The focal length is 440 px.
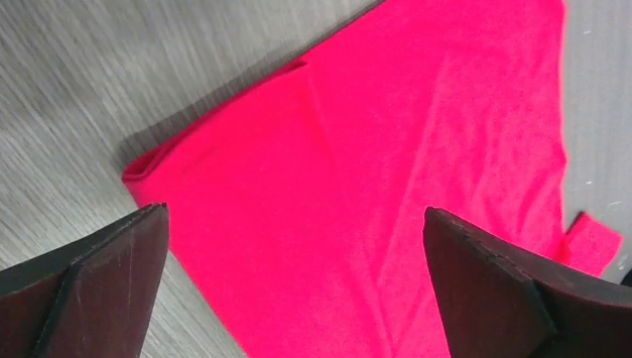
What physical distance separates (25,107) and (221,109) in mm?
80

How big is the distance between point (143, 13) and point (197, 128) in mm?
55

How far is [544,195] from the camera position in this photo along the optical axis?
0.429 m

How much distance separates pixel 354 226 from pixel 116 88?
170mm

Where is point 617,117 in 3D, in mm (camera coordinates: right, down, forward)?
(319, -65, 465)

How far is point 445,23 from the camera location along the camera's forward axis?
27.4 centimetres

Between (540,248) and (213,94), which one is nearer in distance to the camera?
(213,94)

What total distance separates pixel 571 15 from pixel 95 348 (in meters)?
0.399

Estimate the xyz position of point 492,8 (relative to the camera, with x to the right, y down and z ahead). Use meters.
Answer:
(0.120, -0.116, 0.295)

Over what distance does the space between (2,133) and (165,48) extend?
7.2 cm

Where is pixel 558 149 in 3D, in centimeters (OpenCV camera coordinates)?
(22.8, -2.8, 41.3)

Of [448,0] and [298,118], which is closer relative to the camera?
[298,118]

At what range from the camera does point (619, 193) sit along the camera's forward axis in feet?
1.774

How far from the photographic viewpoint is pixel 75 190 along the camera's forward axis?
184 mm

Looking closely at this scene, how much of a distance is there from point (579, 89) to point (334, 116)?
10.93 inches

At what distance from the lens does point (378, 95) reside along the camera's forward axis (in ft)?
0.865

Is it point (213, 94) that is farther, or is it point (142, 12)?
point (213, 94)

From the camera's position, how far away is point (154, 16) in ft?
0.584

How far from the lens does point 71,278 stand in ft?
0.281

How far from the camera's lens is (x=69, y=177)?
7.14 inches

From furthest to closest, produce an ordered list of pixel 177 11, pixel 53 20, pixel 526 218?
1. pixel 526 218
2. pixel 177 11
3. pixel 53 20

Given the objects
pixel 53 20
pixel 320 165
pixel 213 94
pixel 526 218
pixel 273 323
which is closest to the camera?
pixel 53 20

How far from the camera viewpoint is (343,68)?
0.241 metres
